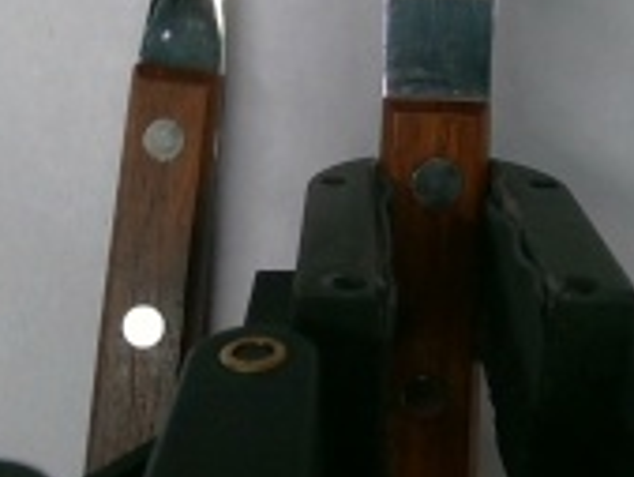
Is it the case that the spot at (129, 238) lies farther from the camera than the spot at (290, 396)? yes
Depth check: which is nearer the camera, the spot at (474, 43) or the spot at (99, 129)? the spot at (474, 43)
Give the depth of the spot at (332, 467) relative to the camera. 75 mm
